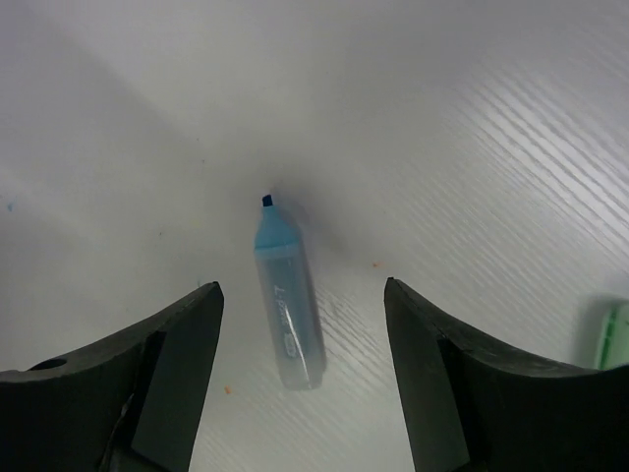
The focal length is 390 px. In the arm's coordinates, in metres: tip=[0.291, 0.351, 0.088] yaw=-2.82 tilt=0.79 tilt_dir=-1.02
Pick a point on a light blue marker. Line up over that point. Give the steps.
Light blue marker: at (280, 258)
Where the gripper would land: (330, 264)
Gap right in the image ≈ -0.024 m
Gap up in the image ≈ 0.005 m
Image right, in the arm's axes = (cos(yaw), sin(yaw)) = (cos(-2.82), sin(-2.82)) = (-0.949, -0.316)
Image up, in the arm's axes = (-sin(yaw), cos(yaw)) = (0.316, -0.949)
Move = gap right × image right + gap up × image up = -0.024 × (-0.949, -0.316) + 0.005 × (0.316, -0.949) = (0.024, 0.003) m
Target = tip + move = (0.291, 0.351) + (0.024, 0.003) = (0.315, 0.354) m
Length of the move = √(0.024² + 0.003²) = 0.024 m
Already lined up (within 0.02 m)? 0.024 ≥ 0.02, so no
